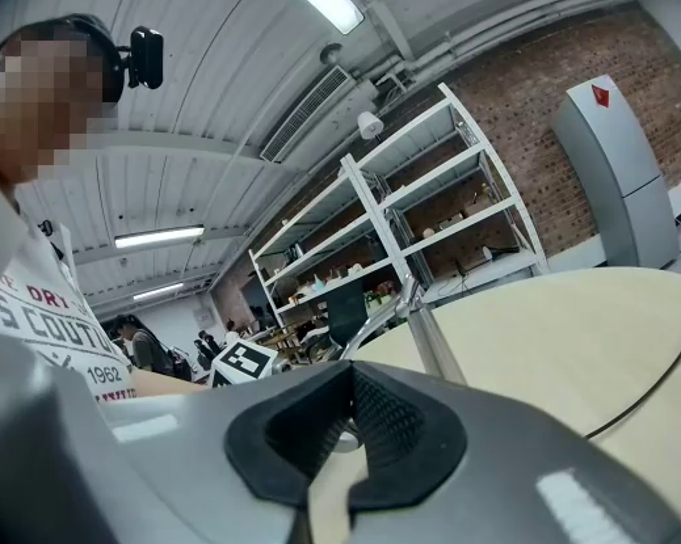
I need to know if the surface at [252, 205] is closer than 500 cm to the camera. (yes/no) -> Yes.
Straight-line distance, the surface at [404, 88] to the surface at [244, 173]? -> Around 215.1 cm, point to point.
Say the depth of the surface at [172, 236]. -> Approximately 215.2 cm.
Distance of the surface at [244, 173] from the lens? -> Looks like 234.8 cm.
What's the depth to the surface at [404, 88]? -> Close to 142.5 cm.
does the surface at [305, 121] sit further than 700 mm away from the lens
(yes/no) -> Yes.
